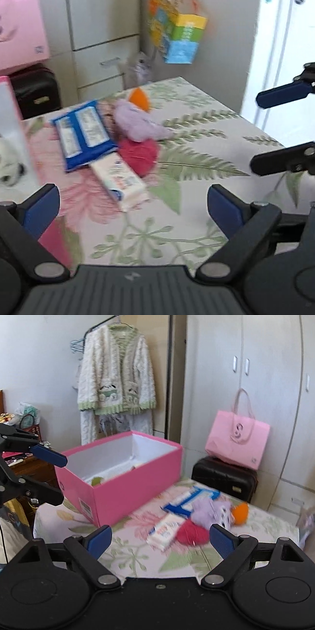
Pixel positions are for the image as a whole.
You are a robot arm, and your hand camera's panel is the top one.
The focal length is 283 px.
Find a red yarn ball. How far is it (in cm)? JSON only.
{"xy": [138, 154], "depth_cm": 38.2}
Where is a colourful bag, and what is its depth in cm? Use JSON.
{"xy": [176, 33], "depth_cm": 88.6}
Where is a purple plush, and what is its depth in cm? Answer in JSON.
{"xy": [138, 122], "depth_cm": 38.4}
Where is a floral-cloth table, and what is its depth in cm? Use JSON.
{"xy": [203, 131], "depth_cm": 47.1}
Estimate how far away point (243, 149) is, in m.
0.432
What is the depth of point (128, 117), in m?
0.381
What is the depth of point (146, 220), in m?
0.330
